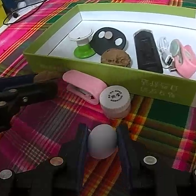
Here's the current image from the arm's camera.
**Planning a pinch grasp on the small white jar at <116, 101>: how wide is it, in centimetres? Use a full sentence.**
To grasp the small white jar at <116, 101>, the gripper must open about 2.7 centimetres.

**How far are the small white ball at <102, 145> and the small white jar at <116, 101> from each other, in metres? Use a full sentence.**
The real-world distance between the small white ball at <102, 145> and the small white jar at <116, 101> is approximately 0.046 metres.

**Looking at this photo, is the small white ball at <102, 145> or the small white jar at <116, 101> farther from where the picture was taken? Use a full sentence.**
Comparing how far the small white ball at <102, 145> and the small white jar at <116, 101> are from the camera, the farther is the small white jar.

